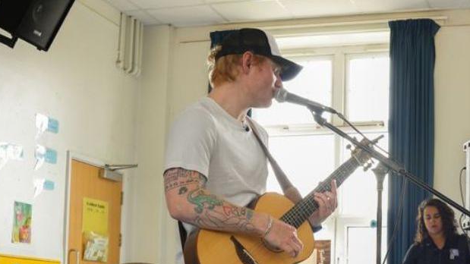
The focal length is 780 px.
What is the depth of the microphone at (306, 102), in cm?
243.6
